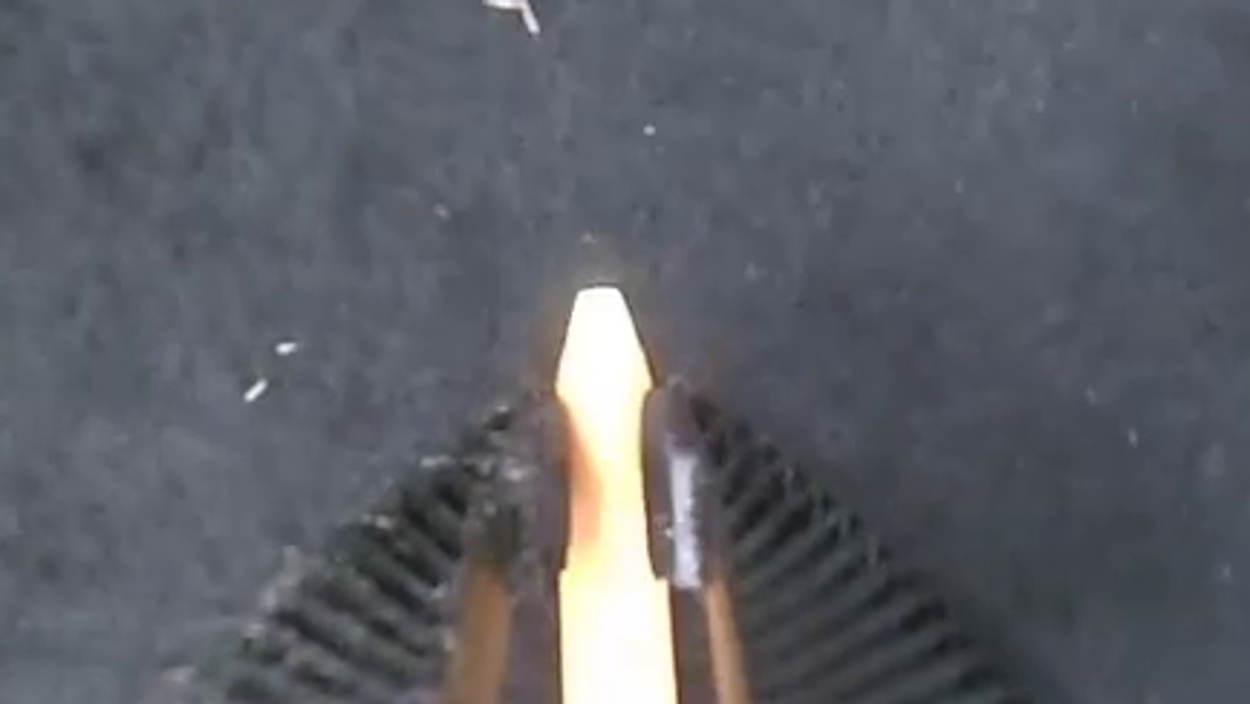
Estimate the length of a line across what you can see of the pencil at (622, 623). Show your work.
Real size ≈ 1.1 cm
Edge pixels: (558, 627), (671, 621)
Apparent size = sqrt((671 - 558)^2 + (627 - 621)^2) = 113 px
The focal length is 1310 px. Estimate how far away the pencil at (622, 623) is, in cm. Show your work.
Distance = focal length * real size / apparent size = 1310 * 1.1 / 113 = 12.8 cm
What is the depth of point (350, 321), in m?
0.119
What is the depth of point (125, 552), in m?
0.123
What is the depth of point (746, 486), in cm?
11.3
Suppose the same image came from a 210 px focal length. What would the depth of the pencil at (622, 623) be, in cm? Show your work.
Distance = focal length * real size / apparent size = 210 * 1.1 / 113 = 2.0 cm
